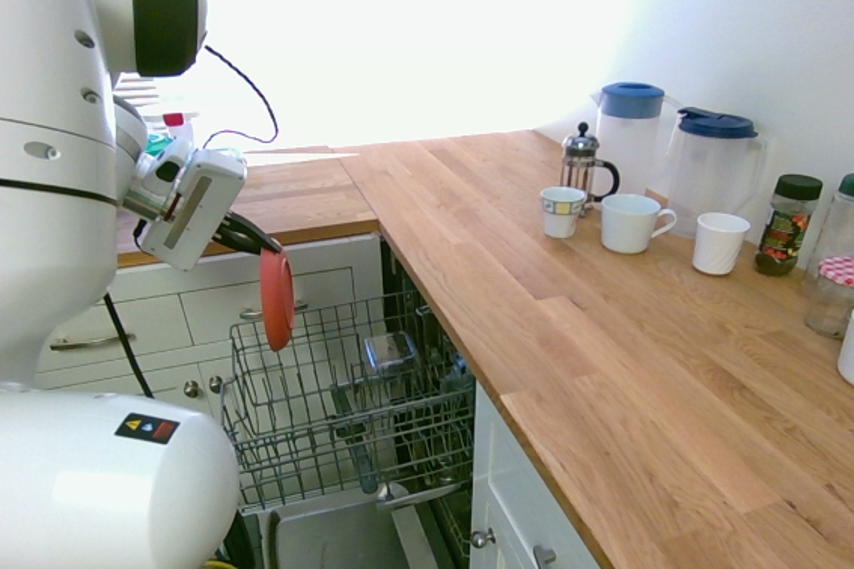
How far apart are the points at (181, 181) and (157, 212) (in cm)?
5.8
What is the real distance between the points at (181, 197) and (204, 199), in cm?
3.0
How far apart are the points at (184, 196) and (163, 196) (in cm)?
3.3
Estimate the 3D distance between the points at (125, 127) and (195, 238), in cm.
20.9
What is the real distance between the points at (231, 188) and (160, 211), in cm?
10.2
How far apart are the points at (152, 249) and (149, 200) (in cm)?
10.3
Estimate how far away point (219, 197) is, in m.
0.854
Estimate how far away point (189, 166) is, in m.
0.808
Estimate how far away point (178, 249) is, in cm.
90.1
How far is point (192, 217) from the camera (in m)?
0.869
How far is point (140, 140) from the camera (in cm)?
73.5
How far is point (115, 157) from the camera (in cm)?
70.5
